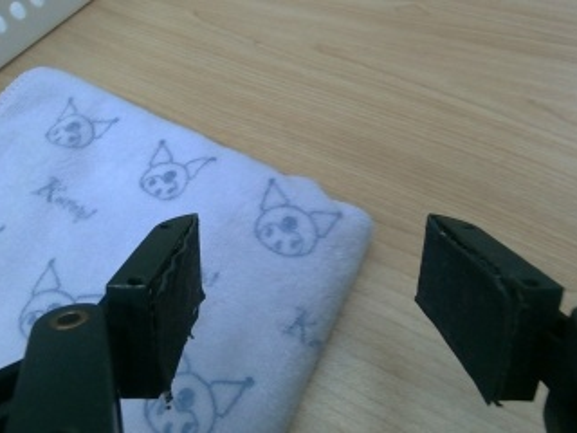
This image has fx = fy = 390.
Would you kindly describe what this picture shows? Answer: A pale towel printed with cartoon faces lies on a light wooden surface between two black gripper fingers, with part of a white container with holes in the top left corner.
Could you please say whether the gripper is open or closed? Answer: The gripper is open.
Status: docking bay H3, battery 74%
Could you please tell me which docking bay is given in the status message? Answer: Docking bay H3
How far back from the lens is the spot at pixel 541,237? Use a full sentence. Answer: Measured from the camera, the spot at pixel 541,237 is 15.4cm away.
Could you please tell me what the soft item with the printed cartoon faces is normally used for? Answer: Drying or wiping things
how far the spot at pixel 134,408 from the towel at 119,224
Use a full sentence. Answer: The distance separating the spot at pixel 134,408 and the towel at 119,224 is roughly 6.3cm.
